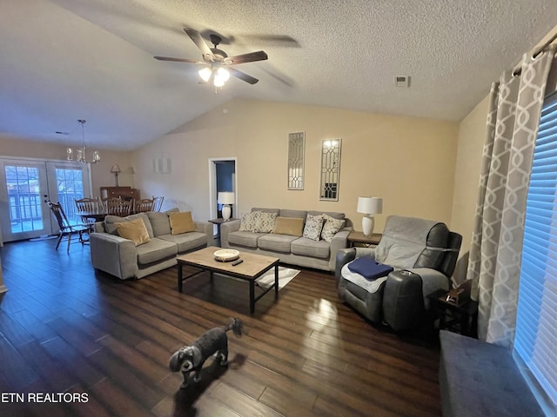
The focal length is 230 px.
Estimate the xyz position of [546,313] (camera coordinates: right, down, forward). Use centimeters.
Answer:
(149, 58, 129)

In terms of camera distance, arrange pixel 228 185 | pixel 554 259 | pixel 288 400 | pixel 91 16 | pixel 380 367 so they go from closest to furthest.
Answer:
pixel 554 259 → pixel 288 400 → pixel 380 367 → pixel 91 16 → pixel 228 185

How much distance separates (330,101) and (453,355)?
347 cm

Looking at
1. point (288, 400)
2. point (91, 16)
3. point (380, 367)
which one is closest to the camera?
point (288, 400)

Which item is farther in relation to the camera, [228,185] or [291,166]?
[228,185]

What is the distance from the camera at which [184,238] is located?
13.1ft

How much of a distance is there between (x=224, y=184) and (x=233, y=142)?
1872mm

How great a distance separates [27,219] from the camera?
5363 millimetres

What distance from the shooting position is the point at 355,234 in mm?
3805

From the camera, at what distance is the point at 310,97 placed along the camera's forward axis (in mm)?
3736

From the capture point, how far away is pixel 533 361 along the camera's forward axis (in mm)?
1338

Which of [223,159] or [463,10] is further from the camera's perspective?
[223,159]

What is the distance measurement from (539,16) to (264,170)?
160 inches

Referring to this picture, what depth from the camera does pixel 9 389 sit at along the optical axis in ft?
5.07

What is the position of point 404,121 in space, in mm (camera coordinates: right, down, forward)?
(1978, -1376, 3648)

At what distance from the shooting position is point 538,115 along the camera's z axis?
131 cm

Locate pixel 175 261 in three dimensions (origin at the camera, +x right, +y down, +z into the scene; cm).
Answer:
(-169, 86, 380)

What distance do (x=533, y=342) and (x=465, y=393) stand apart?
0.61 m

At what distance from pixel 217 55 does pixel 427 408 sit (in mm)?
3283

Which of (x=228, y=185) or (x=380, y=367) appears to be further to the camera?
(x=228, y=185)

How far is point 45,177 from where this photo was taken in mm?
5605

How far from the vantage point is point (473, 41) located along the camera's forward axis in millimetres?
1582

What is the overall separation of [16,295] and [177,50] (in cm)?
366
